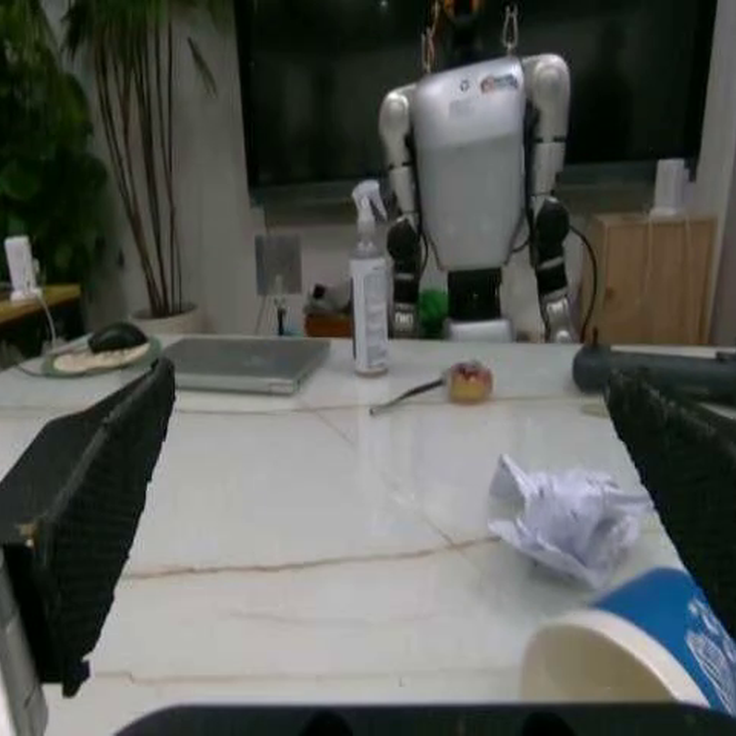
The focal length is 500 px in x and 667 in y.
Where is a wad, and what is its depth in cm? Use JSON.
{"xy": [563, 520], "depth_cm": 34.9}
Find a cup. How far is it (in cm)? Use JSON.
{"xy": [638, 661], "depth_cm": 21.9}
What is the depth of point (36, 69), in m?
2.502
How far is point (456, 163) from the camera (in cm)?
90.3
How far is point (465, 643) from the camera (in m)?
0.341
